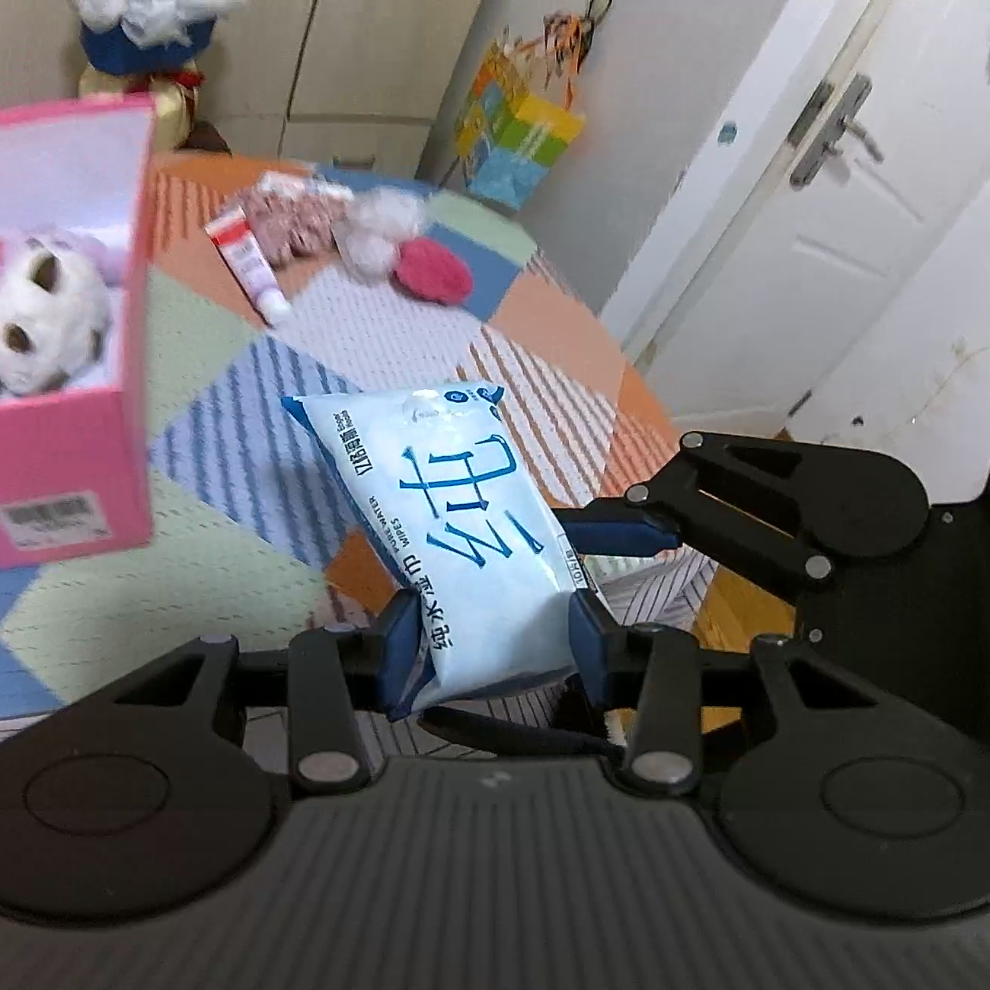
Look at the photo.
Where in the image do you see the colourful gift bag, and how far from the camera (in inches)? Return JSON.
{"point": [520, 137], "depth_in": 29.8}
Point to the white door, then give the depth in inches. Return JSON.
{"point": [827, 190], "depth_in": 29.2}
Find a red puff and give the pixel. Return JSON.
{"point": [431, 271]}
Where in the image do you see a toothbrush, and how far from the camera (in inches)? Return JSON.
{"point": null, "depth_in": null}
